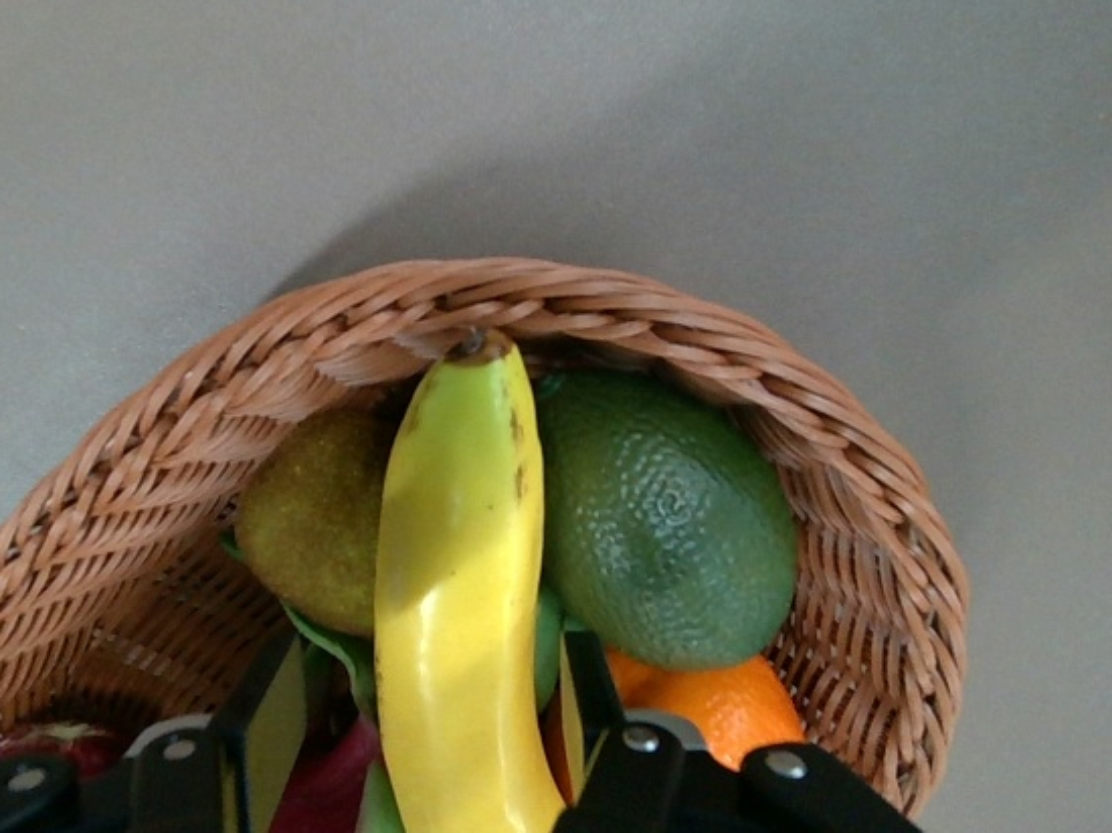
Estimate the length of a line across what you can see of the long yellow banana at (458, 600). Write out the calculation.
Real size ≈ 3.3 cm
Opposite edges: (375, 605), (538, 596)
Apparent size = √((538 − 375)² + (605 − 596)²) = 163 px
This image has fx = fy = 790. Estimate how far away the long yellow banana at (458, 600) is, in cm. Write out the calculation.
Distance from the camera = focal length × real size / apparent size = 790 × 3.3 / 163 = 16.0 cm
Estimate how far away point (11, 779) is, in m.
0.104
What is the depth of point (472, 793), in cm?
16.1
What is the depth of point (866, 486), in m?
0.177
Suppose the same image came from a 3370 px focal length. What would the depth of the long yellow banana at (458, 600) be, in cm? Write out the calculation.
Distance from the camera = focal length × real size / apparent size = 3370 × 3.3 / 163 = 68.2 cm
